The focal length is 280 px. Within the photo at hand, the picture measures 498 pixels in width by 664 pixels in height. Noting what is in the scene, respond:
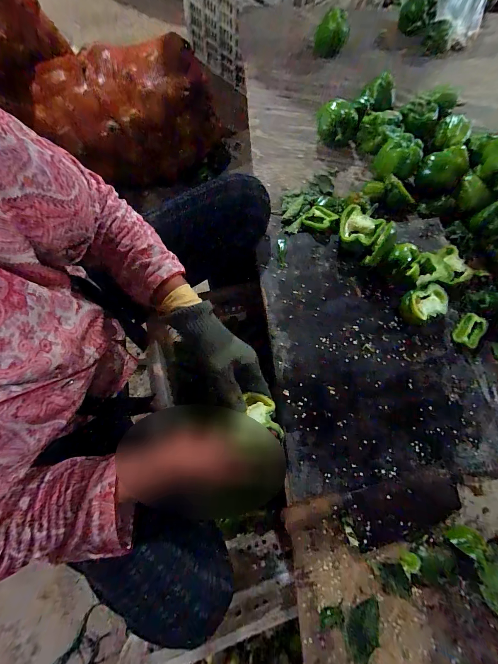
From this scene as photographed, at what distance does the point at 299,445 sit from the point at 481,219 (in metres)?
0.553

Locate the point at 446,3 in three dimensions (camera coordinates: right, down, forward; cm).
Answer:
(51.2, -85.2, 72.6)

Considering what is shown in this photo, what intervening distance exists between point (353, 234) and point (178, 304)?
33.9cm

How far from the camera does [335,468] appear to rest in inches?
16.29

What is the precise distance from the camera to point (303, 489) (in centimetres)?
40.0

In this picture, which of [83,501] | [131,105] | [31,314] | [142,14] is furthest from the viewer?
[142,14]

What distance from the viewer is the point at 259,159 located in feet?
1.992

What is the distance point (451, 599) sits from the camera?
0.392 m

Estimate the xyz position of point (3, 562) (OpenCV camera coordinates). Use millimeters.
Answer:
(-234, 220, 267)

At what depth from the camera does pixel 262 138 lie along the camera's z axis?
2.031 feet

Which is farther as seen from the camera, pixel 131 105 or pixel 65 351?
pixel 131 105

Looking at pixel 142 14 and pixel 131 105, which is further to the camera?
pixel 142 14

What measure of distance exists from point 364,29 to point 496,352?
3.144ft

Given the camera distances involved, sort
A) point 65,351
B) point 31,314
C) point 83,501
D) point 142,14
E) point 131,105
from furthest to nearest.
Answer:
point 142,14 → point 131,105 → point 83,501 → point 65,351 → point 31,314

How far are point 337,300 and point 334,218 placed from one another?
0.530ft

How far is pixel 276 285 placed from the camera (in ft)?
1.628

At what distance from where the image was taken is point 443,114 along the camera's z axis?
598mm

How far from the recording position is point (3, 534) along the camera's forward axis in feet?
0.889

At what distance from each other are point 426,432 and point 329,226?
38.6cm

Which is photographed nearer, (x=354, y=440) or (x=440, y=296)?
(x=354, y=440)

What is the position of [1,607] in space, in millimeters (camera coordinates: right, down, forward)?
(-549, 612, 622)

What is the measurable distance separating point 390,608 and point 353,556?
0.245 feet

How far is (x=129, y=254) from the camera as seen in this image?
32.7cm
